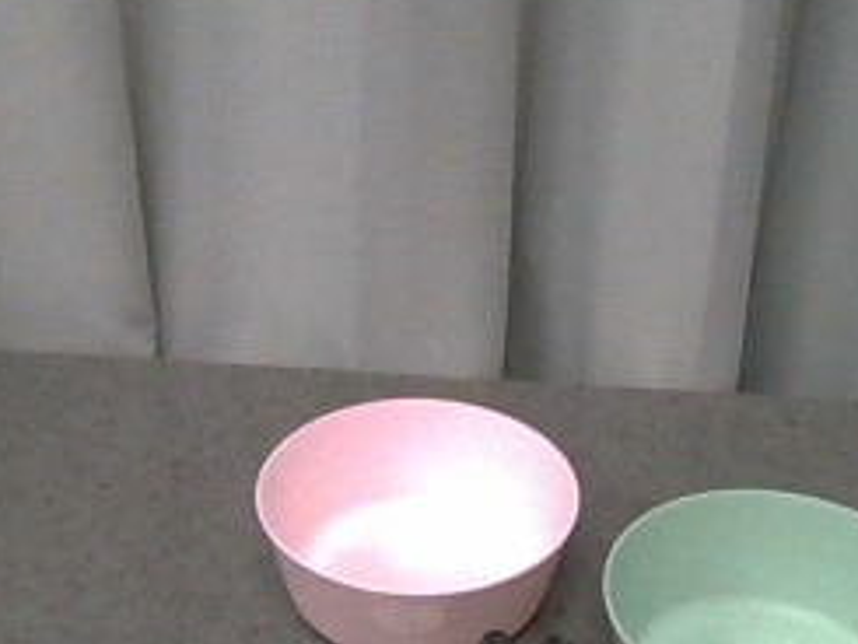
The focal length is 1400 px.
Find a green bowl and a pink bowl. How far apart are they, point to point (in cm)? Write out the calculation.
Green bowl: pixel (796, 638), depth ~ 50.9 cm
Pink bowl: pixel (421, 516), depth ~ 57.2 cm
Difference across the image ~ 14.0 cm
Depth difference = 57.2 - 50.9 = 6.3 cm
Distance = sqrt(difference across the image**2 + depth difference**2) = sqrt(14.0**2 + 6.3**2) = 15.4 cm
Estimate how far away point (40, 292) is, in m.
0.678
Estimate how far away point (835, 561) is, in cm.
50.6
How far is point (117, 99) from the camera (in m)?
0.626
